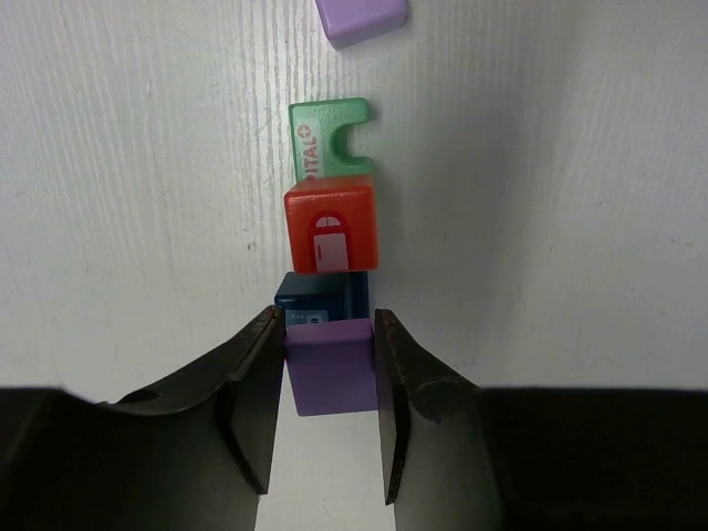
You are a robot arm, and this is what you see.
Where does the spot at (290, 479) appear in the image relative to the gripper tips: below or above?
Below.
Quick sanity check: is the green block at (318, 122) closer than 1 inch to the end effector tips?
No.
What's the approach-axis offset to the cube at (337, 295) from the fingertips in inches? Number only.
0.8
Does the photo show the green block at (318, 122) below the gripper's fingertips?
No.
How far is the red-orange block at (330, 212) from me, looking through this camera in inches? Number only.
5.7
